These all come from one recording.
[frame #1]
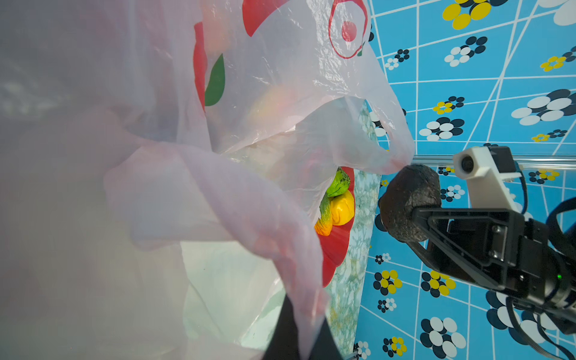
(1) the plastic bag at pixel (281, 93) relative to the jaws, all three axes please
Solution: 0.01 m to the left, 0.06 m up, 0.12 m forward
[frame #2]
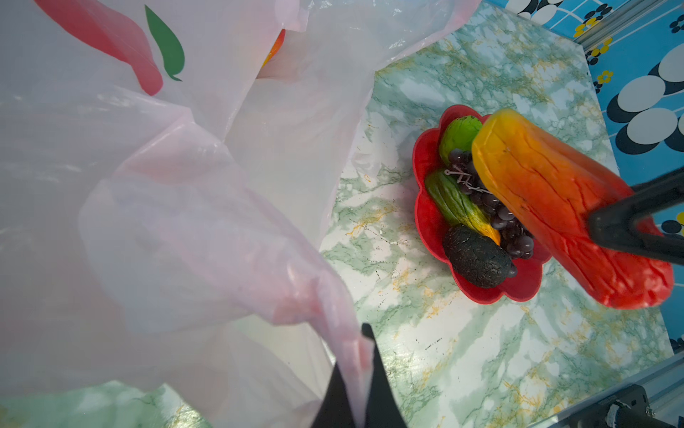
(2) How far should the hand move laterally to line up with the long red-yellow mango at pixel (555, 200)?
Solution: 0.11 m to the right
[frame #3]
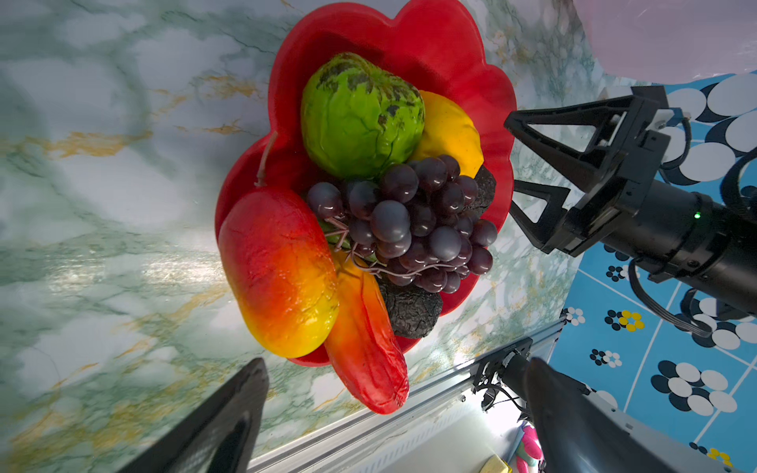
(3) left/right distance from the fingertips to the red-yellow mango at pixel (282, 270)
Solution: 0.05 m to the left
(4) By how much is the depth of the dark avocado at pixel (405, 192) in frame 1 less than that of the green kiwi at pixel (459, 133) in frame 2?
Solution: 0.11 m
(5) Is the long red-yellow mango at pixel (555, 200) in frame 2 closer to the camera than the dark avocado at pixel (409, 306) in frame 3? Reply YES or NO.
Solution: YES
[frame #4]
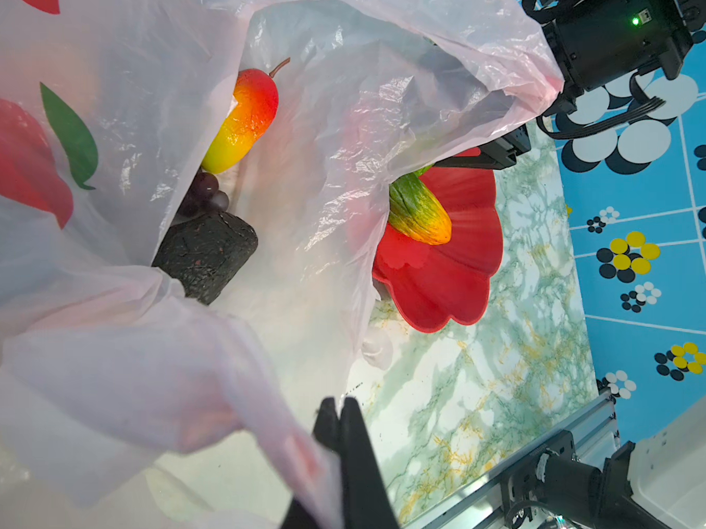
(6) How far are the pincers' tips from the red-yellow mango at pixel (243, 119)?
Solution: 0.20 m
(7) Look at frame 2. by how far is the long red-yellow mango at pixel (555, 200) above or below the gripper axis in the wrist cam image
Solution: 0.03 m up
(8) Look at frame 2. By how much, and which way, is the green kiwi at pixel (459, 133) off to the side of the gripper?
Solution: 0.14 m to the right
